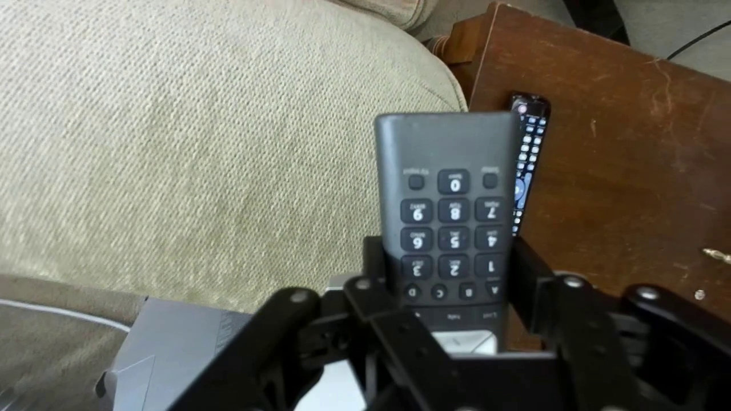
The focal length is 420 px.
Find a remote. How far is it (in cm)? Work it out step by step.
Position in the image: (448, 152)
Edge pixels: (381, 235), (510, 232)
Apparent size = sqrt((510 - 381)^2 + (235 - 232)^2) = 129 px
Actual size: about 4.6 cm
Depth = focal length * actual size / apparent size = 420 * 4.6 / 129 = 15.0 cm
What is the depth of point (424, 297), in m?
0.155
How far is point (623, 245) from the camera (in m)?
0.541
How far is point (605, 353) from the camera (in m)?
0.088
